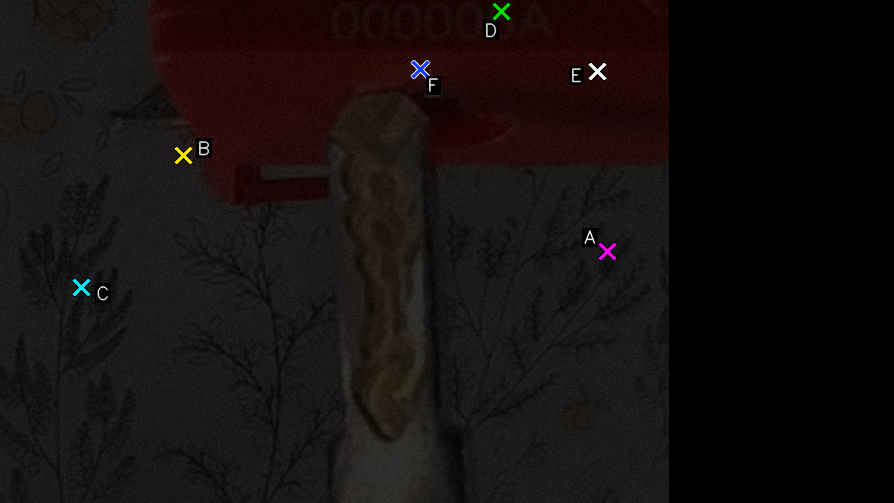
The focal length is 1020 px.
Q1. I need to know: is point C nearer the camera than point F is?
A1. no

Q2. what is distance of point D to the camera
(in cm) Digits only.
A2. 6.3

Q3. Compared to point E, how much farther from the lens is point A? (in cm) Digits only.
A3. 23.7

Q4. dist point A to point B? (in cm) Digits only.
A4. 13.3

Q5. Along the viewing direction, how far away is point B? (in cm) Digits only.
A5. 24.5

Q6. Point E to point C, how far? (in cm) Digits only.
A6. 19.8

